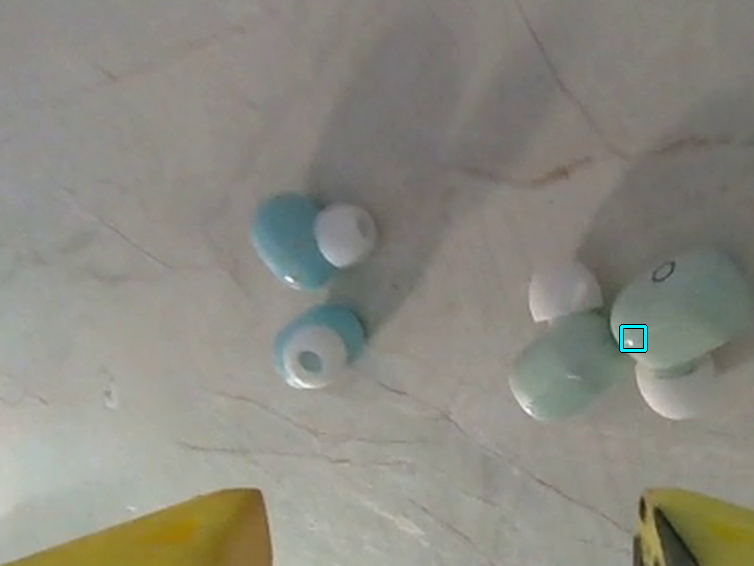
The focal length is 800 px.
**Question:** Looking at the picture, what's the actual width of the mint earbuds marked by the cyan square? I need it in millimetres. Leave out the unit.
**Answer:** 16

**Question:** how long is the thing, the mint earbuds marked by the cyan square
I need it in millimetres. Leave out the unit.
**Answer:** 25

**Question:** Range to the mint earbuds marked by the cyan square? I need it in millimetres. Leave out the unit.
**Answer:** 123

